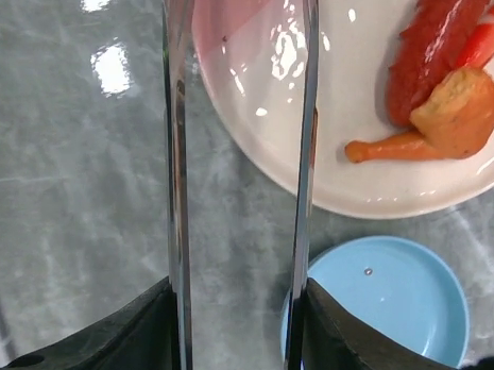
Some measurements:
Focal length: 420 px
What advance is still needed to bring the fingertips level with the plate near x=249, y=38?
a: 19.4cm b: 12.2cm c: 7.7cm
b: 12.2cm
Should the TCP slide left or right to align with the small blue dish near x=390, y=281?
a: right b: left
a: right
Exercise: find the lateral displacement from the fingertips to the plate near x=249, y=38.
Right: 0.2cm.
How far does the TCP still need to travel forward to reach the level of the small blue dish?
a: 2.0cm b: 4.2cm c: 2.9cm d: 6.2cm
d: 6.2cm
